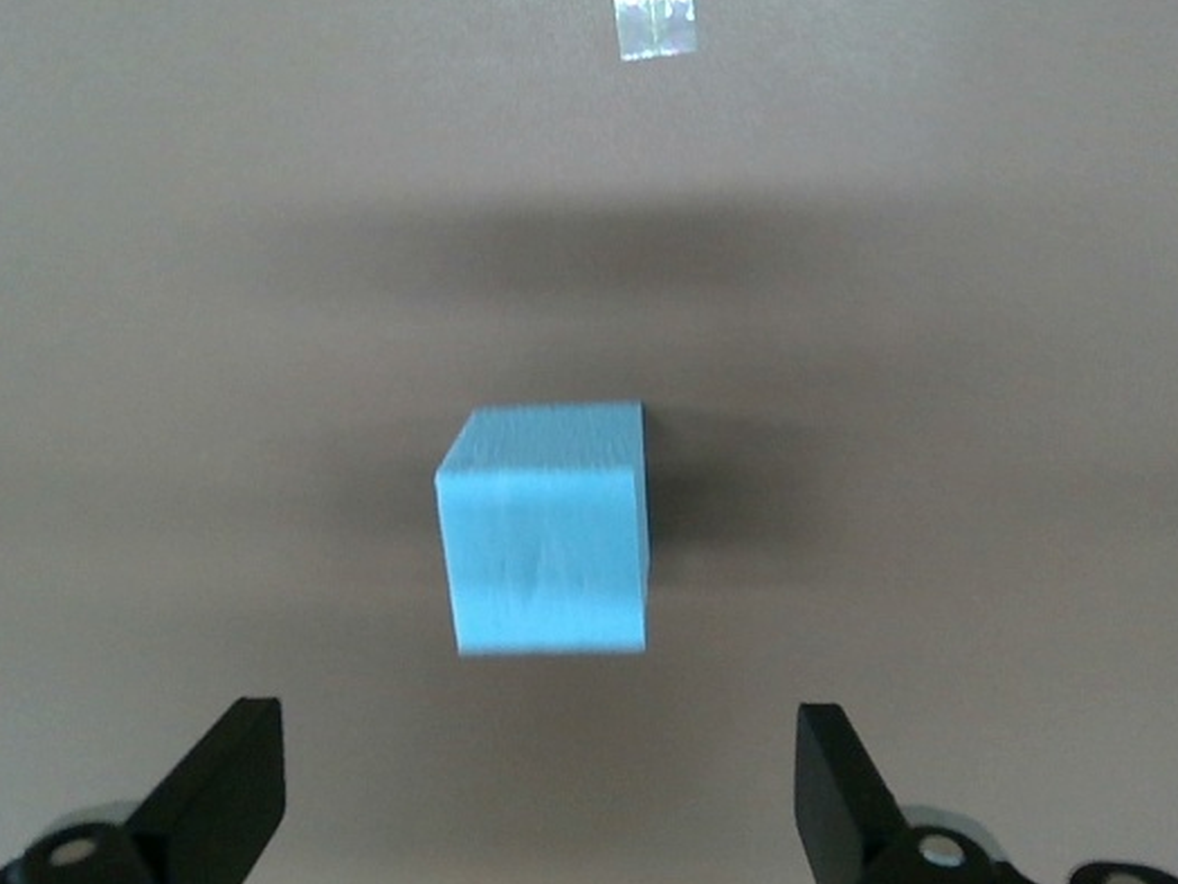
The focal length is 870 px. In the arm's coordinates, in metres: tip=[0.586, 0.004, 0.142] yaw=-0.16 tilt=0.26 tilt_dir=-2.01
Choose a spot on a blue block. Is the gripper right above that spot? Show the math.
Blue block: pixel (542, 529)
Spot straight below the gripper: (588, 487)
Gap right in the picture ~ -0.014 m
Gap up in the picture ~ -0.013 m
Picture right, in the arm's axes = (cos(yaw), sin(yaw)) = (cos(-0.16), sin(-0.16)) = (0.987, -0.159)
Picture up, in the arm's axes = (-sin(yaw), cos(yaw)) = (0.159, 0.987)
Move = gap right * picture right + gap up * picture up = -0.014 * (0.987, -0.159) + (-0.013) * (0.159, 0.987) = (-0.016, -0.011) m
Target = tip + move = (0.586, 0.004) + (-0.016, -0.011) = (0.570, -0.007) m
Length of the move = sqrt((-0.016)**2 + (-0.011)**2) = 0.019 m
Lined up (within 0.02 m)? 0.019 < 0.02, so yes
